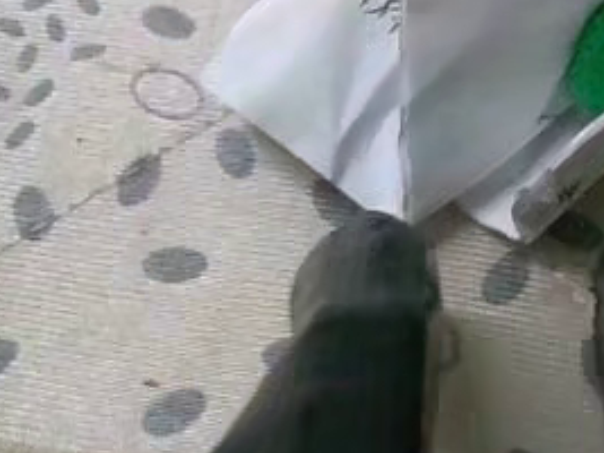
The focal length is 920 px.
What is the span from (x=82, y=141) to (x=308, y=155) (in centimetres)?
3.7

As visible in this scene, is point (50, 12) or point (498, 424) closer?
point (498, 424)

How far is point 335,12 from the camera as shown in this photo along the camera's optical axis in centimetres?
12.2

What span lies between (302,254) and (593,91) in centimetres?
4.6

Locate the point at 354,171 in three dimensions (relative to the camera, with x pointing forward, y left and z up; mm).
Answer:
(126, -7, 8)

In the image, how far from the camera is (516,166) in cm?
12.2

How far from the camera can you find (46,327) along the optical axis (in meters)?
0.132

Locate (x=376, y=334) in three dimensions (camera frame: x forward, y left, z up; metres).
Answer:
(0.082, -0.007, -0.010)

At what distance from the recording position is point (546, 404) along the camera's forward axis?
116mm

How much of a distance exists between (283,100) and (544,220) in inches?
1.53

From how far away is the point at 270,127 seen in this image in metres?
0.128

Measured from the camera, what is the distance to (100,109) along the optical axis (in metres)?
0.144

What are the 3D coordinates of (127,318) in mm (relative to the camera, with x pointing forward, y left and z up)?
(131, 23, -13)

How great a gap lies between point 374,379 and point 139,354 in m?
0.060

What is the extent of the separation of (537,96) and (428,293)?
0.036 m

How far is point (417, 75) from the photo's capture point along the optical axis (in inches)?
4.22

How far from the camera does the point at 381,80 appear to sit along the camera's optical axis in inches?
4.76

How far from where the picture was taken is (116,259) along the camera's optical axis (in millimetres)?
134

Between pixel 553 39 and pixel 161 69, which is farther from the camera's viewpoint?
pixel 161 69

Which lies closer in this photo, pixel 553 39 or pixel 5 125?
pixel 553 39

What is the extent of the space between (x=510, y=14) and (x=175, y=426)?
2.68 inches
